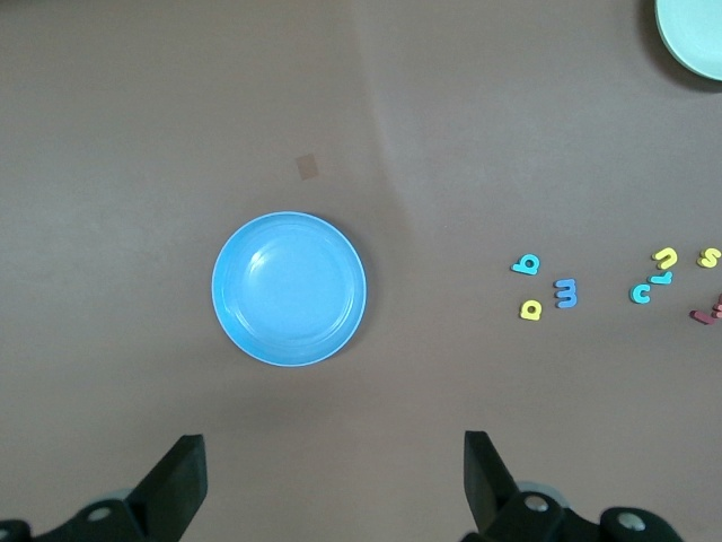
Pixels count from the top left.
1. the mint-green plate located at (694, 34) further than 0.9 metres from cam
No.
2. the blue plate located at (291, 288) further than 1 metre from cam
No.
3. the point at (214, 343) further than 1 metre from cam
No.
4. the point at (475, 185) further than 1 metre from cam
No.
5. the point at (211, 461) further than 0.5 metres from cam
Yes.
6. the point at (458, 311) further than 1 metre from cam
No.
